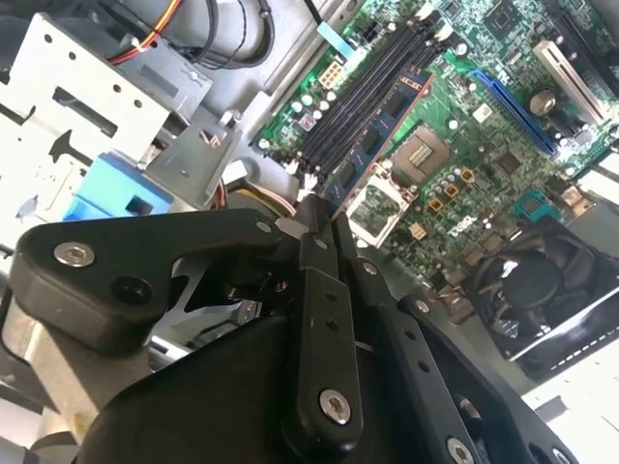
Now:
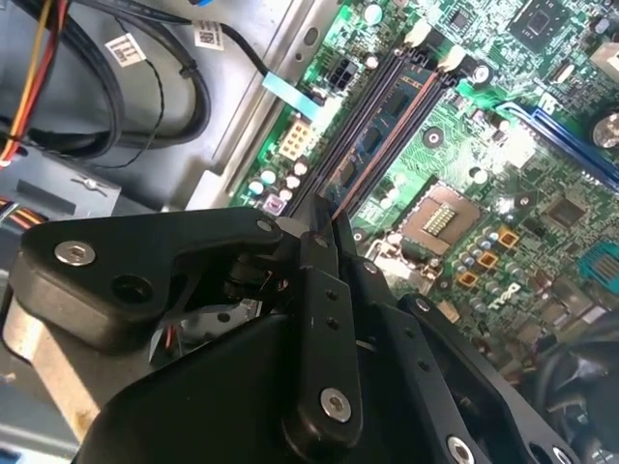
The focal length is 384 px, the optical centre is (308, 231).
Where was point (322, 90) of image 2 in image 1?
[355, 42]
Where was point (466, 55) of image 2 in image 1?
[453, 32]
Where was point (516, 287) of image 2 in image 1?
[469, 220]
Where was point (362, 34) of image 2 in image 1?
[387, 7]
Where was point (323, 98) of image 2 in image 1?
[356, 46]
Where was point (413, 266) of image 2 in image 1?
[397, 187]
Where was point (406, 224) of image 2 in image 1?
[397, 154]
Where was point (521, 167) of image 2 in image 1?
[482, 123]
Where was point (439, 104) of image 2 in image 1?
[431, 66]
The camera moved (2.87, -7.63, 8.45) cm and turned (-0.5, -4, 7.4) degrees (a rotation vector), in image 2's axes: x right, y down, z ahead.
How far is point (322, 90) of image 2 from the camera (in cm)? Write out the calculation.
In image 1: (355, 42)
Lens distortion: small
Corrected for the turn = (355, 42) rotated by (0.5, 4, -7.4) degrees = (357, 30)
Shift in y = 30 − 90 = -60 px
Pixels from centre = 30 − 231 = -201 px
Depth = (focal length × move down − pixels from centre × move ahead) ÷ shift = (384 × (-7.63) − (-201) × 8.45) ÷ (-60) = (-2929.92 − (-1698.45)) ÷ (-60) = -1231.47 ÷ (-60) = 20.5 cm
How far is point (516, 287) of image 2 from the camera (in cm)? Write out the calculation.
In image 1: (469, 220)
Lens distortion: small
Corrected for the turn = (469, 220) rotated by (0.5, 4, -7.4) degrees = (498, 193)
Shift in y = 193 − 287 = -94 px
Pixels from centre = 193 − 231 = -38 px
Depth = (focal length × move down − pixels from centre × move ahead) ÷ shift = (384 × (-7.63) − (-38) × 8.45) ÷ (-94) = (-2929.92 − (-321.1)) ÷ (-94) = -2608.82 ÷ (-94) = 27.8 cm
